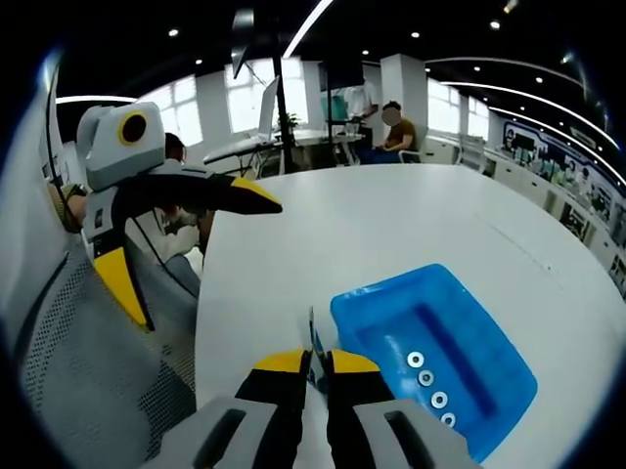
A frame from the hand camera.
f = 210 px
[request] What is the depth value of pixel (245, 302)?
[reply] 23 centimetres
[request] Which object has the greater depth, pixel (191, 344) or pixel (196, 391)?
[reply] pixel (191, 344)
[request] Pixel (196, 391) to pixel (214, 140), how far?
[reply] 433 centimetres
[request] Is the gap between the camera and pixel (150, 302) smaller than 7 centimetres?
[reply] no
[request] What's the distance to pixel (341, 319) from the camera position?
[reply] 14 centimetres
